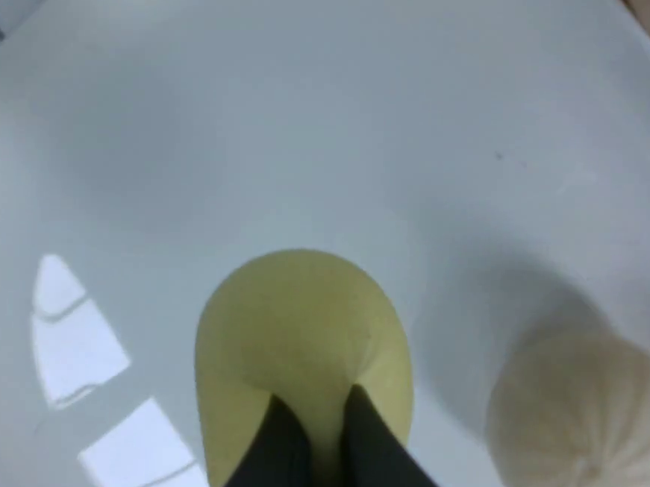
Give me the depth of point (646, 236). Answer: 20.7 centimeters.
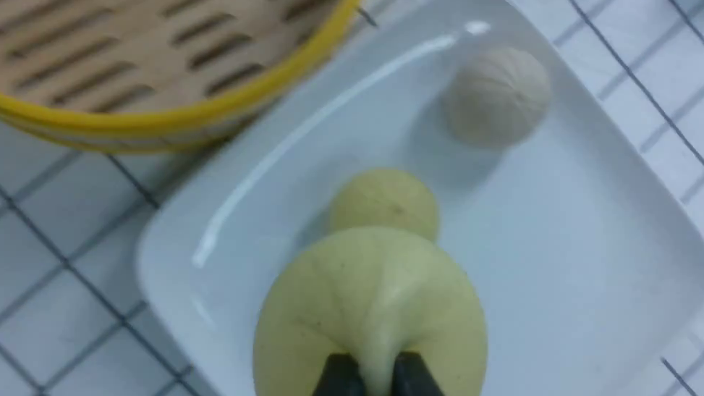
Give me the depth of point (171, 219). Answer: 29.8 centimeters.
